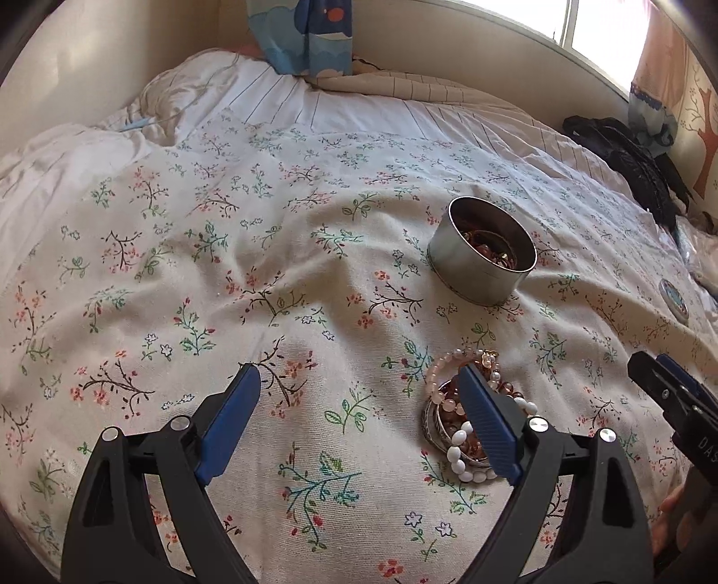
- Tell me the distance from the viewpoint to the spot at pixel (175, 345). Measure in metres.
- 0.164 m
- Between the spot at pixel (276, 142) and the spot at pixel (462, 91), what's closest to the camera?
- the spot at pixel (276, 142)
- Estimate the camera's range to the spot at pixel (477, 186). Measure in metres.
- 0.314 m
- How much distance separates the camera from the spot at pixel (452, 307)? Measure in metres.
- 0.216 m
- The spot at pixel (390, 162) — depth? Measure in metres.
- 0.372 m
